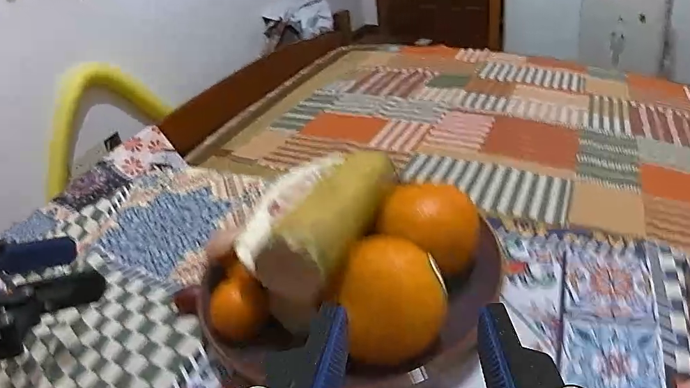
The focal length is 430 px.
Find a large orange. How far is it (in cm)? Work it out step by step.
Location: (435, 216)
Endpoints: (391, 192), (476, 248)
Size in pixels = √((476 − 391)² + (248 − 192)²) = 102 px
Physical size ≈ 5.9 cm
Depth = focal length × physical size / size in pixels = 430 × 5.9 / 102 = 24.9 cm
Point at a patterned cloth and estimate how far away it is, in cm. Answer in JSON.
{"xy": [547, 141], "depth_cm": 80.0}
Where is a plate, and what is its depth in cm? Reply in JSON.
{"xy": [474, 289], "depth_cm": 24.9}
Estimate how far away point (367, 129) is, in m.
0.876
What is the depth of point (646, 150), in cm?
76.4
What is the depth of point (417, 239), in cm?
23.3
